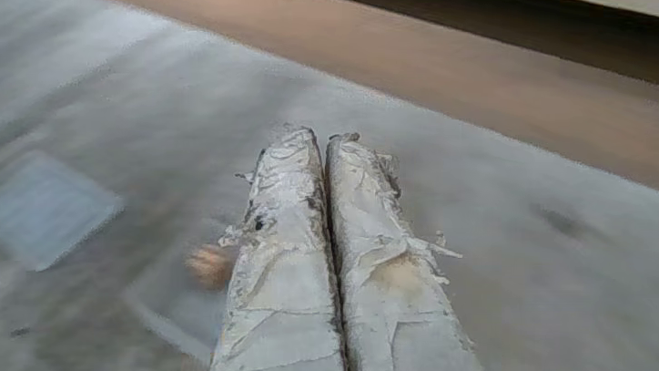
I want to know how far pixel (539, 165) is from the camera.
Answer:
around 1066 mm
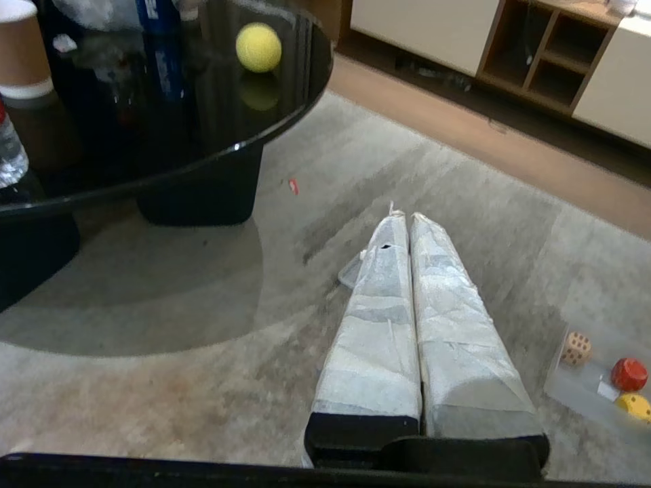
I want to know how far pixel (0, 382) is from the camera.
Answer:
around 774 mm
